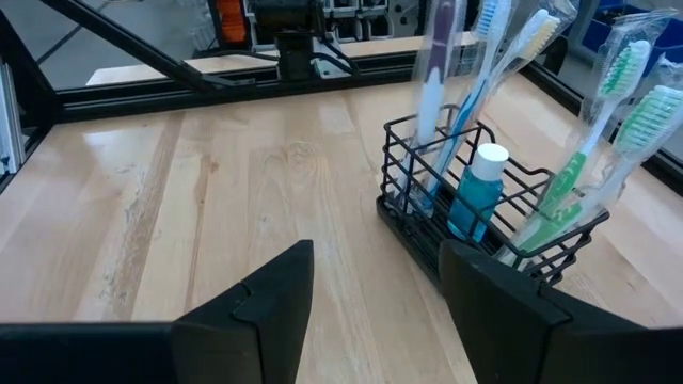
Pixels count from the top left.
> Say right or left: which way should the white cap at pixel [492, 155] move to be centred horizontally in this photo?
Left
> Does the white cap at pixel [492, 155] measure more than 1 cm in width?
Yes
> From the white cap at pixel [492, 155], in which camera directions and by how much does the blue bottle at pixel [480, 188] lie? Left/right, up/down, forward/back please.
Left 0.3 cm, down 2.4 cm, forward 1.3 cm
